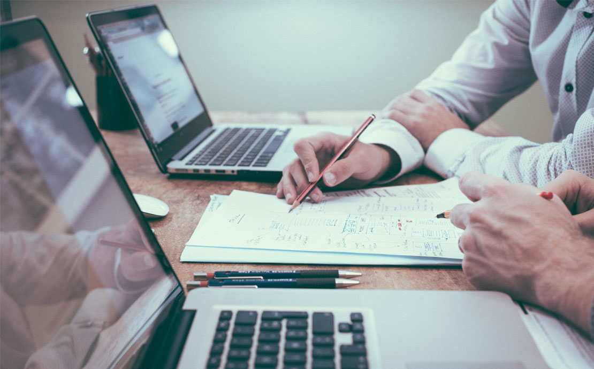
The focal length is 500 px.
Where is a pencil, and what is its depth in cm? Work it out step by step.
Position in the image: (541, 194)
Edge pixels: (435, 216), (551, 193)
Size in the image = √((551 − 435)² + (216 − 193)²) = 118 px
Physical size ≈ 9.3 cm
Distance from the camera = focal length × physical size ÷ size in the image = 500 × 9.3 ÷ 118 = 39.4 cm
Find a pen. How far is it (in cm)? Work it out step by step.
Position in the image: (275, 283)
Edge pixels: (185, 284), (358, 283)
Size in the image = √((358 − 185)² + (284 − 283)²) = 173 px
Physical size ≈ 13.2 cm
Distance from the camera = focal length × physical size ÷ size in the image = 500 × 13.2 ÷ 173 = 38.2 cm
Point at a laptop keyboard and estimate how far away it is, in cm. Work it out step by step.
Position in the image: (241, 147)
Edge pixels: (185, 163), (288, 133)
Size in the image = √((288 − 185)² + (163 − 133)²) = 107 px
Physical size ≈ 13.9 cm
Distance from the camera = focal length × physical size ÷ size in the image = 500 × 13.9 ÷ 107 = 65.0 cm
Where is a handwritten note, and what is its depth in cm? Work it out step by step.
Position in the image: (340, 222)
Edge pixels: (200, 224), (459, 229)
Size in the image = √((459 − 200)² + (229 − 224)²) = 259 px
Physical size ≈ 24.1 cm
Distance from the camera = focal length × physical size ÷ size in the image = 500 × 24.1 ÷ 259 = 46.5 cm
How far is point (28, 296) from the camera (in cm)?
29.1
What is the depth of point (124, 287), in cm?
34.5
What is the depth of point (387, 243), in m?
0.435
